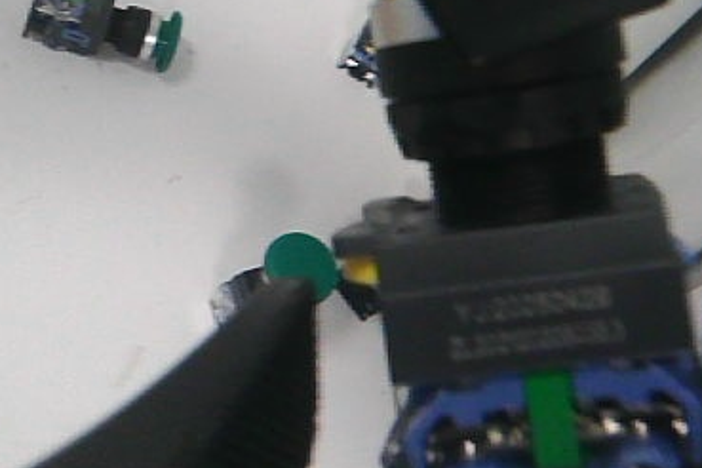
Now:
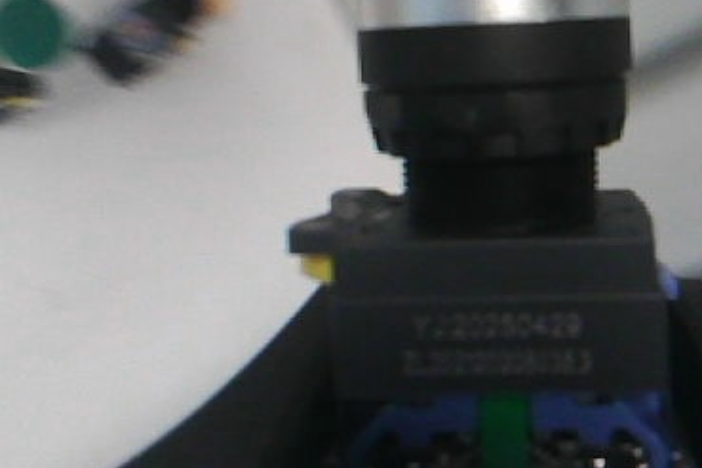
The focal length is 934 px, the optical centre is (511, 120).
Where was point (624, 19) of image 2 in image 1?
moved
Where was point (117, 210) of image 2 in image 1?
[348, 439]
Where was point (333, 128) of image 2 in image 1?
hidden
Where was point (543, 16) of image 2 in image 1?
moved
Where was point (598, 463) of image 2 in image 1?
moved
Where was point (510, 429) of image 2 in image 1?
moved
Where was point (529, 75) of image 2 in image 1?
moved
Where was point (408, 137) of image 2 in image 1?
moved
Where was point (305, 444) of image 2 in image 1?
on the gripper
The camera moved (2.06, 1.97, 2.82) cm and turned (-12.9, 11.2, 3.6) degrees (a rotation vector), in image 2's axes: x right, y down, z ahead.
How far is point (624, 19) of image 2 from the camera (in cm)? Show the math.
Match in image 1: it moved, so can't triangulate
Estimated depth ≈ 10.1 cm
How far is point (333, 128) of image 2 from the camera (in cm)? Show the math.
Match in image 1: hidden, so can't triangulate
Estimated depth ≈ 60.9 cm
